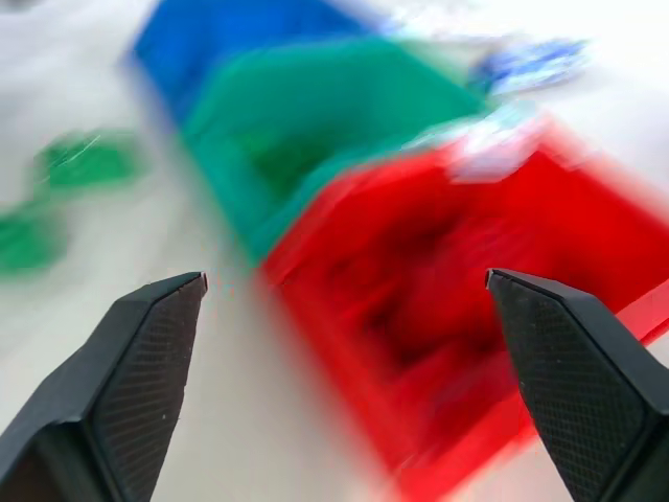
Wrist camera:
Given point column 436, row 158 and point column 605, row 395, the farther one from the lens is point column 436, row 158.
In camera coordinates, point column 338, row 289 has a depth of 0.197 meters.
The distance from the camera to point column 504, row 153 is 0.225 meters.
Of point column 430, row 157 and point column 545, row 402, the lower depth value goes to point column 545, row 402.
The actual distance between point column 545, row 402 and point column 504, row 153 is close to 0.177 meters.
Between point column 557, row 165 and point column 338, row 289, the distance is 0.138 meters.
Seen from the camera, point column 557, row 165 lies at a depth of 0.222 meters.
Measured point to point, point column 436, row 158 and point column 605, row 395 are 0.156 meters apart.
